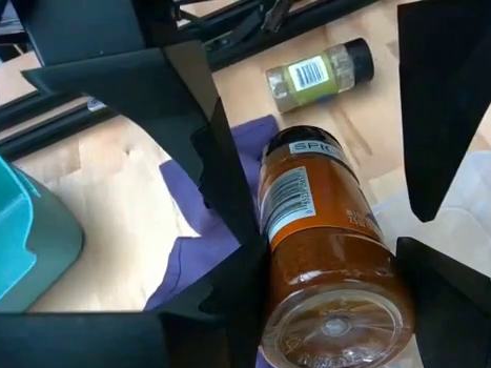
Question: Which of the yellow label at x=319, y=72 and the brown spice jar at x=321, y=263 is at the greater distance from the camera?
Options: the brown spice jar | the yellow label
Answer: the yellow label

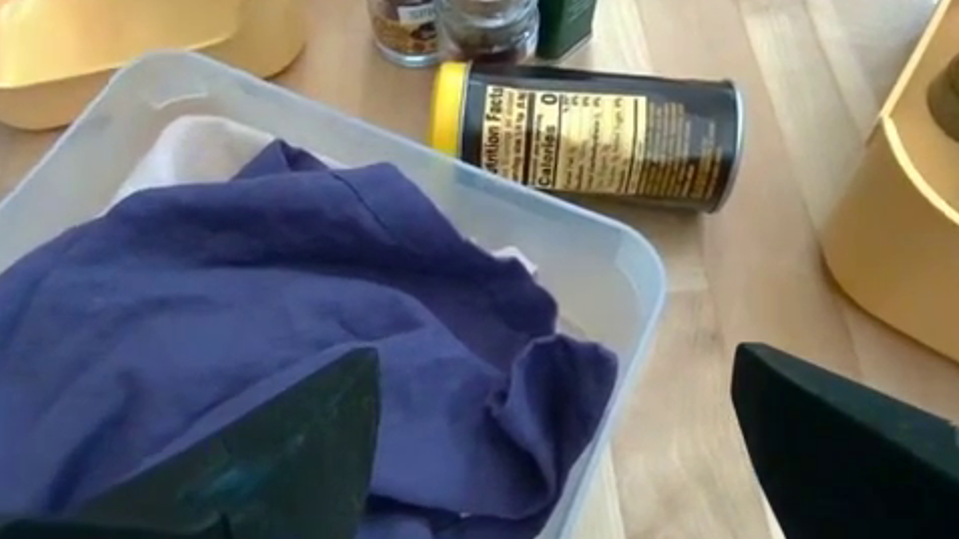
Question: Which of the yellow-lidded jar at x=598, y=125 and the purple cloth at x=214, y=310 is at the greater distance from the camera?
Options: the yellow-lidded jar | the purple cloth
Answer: the yellow-lidded jar

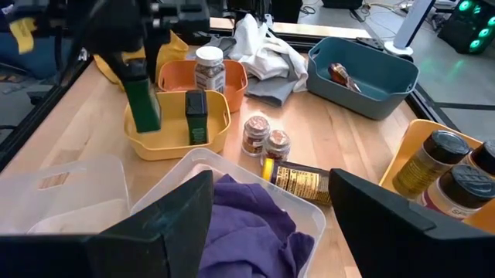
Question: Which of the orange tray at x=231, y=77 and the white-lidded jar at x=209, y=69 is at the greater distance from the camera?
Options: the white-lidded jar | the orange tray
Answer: the orange tray

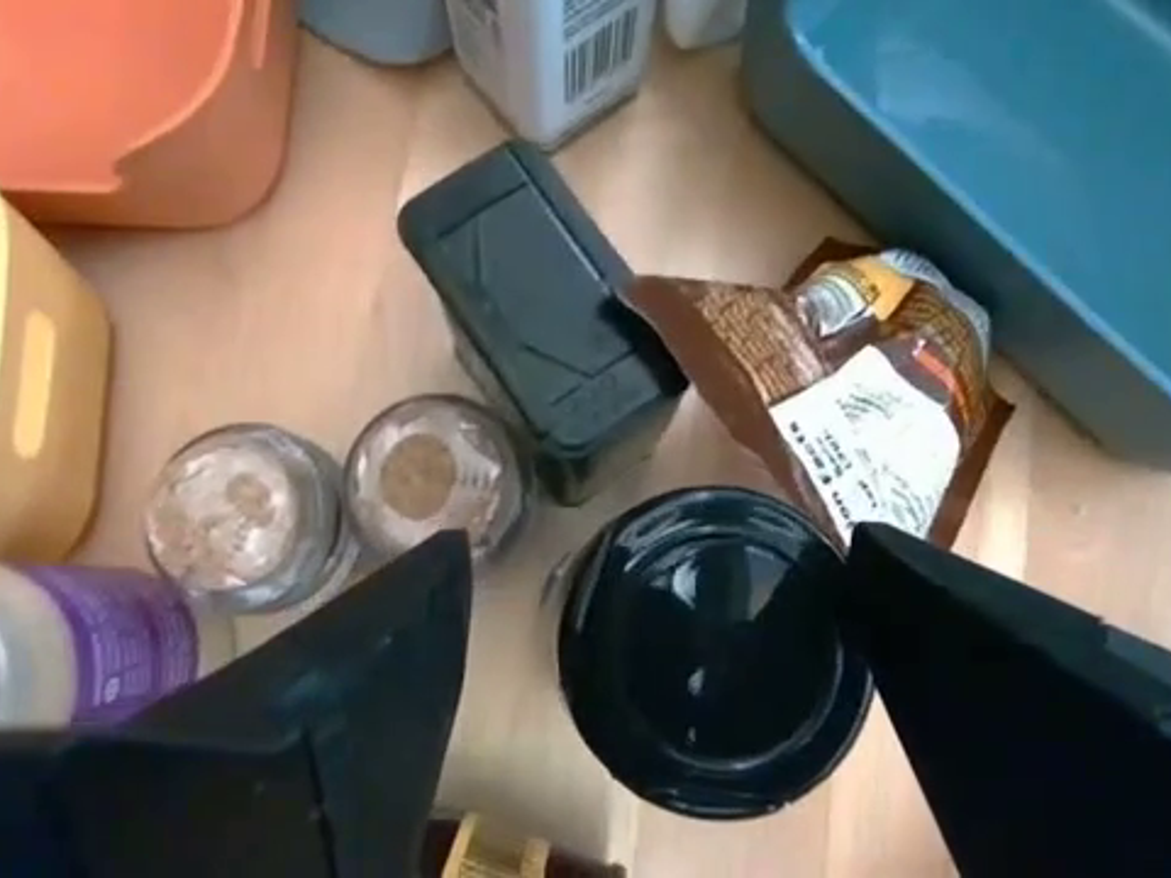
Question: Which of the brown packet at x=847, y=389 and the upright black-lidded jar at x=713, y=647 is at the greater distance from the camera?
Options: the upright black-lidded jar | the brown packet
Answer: the brown packet

